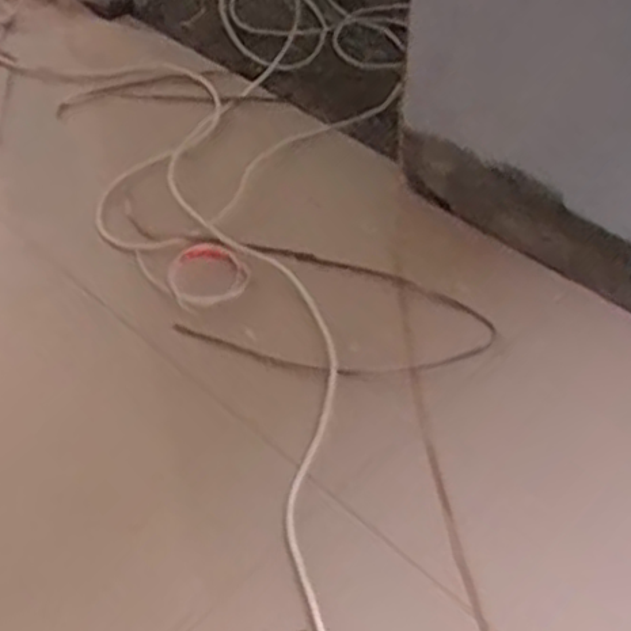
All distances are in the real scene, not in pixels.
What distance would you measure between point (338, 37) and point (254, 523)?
1322 millimetres

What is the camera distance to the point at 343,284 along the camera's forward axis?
147.6 cm

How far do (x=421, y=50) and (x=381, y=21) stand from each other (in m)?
0.451

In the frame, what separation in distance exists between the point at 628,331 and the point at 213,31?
124.2 centimetres

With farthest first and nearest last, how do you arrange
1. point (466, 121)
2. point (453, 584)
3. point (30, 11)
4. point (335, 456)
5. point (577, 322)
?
1. point (30, 11)
2. point (466, 121)
3. point (577, 322)
4. point (335, 456)
5. point (453, 584)

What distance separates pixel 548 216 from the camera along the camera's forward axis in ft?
4.560

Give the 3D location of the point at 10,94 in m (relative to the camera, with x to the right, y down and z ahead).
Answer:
(-0.637, -0.462, 1.918)

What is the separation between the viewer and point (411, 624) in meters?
1.008

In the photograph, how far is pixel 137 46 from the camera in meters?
2.030

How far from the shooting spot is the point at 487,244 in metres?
1.498

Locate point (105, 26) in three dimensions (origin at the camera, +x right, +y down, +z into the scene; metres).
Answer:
(-0.475, -0.654, 2.061)

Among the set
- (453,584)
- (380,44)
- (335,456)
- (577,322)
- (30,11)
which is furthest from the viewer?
(30,11)

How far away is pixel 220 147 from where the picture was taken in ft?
5.806

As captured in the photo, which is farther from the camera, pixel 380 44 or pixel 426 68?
pixel 380 44

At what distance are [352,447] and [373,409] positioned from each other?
3.16 inches

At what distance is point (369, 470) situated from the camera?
3.858 feet

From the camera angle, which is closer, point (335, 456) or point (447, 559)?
point (447, 559)

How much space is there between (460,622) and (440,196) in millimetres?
783

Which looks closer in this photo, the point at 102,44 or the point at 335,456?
the point at 335,456

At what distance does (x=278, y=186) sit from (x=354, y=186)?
152 mm

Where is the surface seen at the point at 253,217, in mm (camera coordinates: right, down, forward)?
(-116, -182, 1699)

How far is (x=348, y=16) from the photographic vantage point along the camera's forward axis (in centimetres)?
213.4

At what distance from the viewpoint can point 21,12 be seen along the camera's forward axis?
7.369 feet
